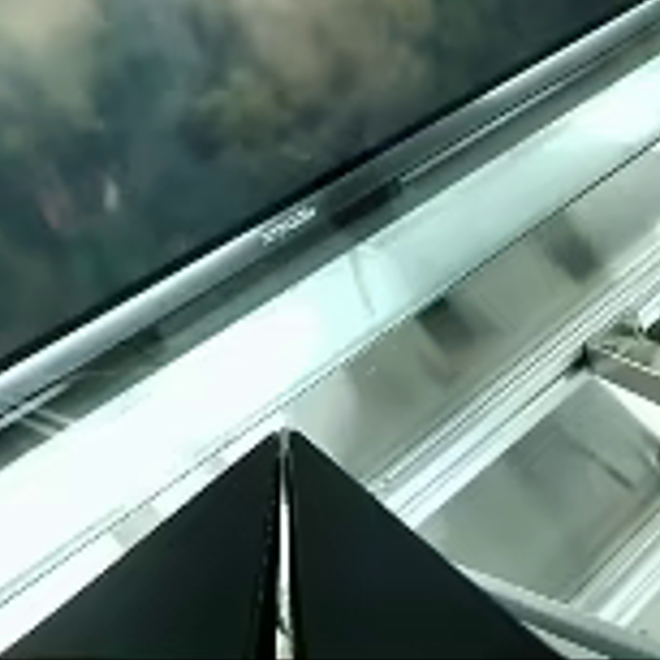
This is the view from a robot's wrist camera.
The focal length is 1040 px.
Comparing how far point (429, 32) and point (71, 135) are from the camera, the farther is point (429, 32).
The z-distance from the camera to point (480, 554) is 48.6cm.
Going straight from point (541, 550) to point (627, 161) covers 19.9cm.
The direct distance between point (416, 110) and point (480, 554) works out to 20.7cm.
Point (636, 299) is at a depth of 52.1cm.
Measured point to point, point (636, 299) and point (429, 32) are 16.9cm apart.
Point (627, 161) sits 53.1cm from the camera.
